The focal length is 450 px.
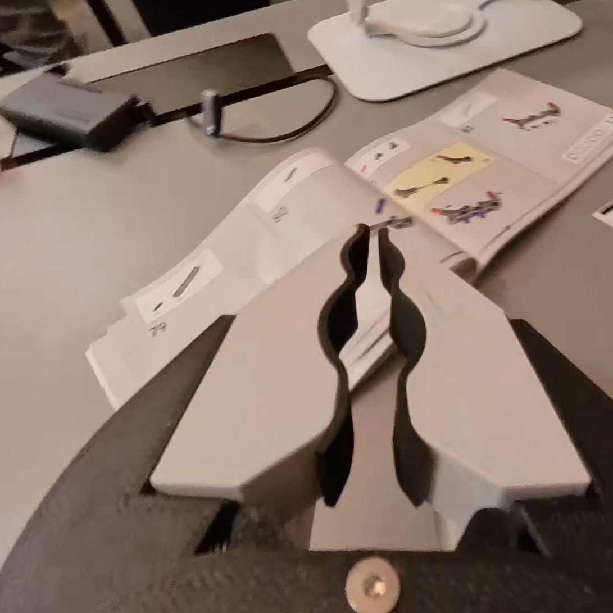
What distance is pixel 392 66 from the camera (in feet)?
1.25

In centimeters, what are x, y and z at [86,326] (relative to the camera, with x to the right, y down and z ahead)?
(-12.6, 1.1, 29.8)

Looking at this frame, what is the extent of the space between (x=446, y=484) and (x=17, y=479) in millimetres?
247

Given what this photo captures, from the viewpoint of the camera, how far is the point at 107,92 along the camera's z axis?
41.3cm

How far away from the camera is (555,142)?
28.8 centimetres

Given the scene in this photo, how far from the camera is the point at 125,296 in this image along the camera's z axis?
11.45 inches

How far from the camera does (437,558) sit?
0.05m

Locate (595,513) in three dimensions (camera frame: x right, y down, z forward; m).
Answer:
(0.040, 0.028, 0.057)

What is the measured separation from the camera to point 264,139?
0.36m

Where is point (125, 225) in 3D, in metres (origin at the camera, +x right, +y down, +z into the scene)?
(-0.122, -0.058, 0.342)

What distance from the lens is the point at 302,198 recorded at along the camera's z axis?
0.867ft

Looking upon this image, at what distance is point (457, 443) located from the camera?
0.07 m

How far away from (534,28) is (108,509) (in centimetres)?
46.9

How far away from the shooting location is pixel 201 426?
0.08 metres

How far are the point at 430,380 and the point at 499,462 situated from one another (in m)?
0.02
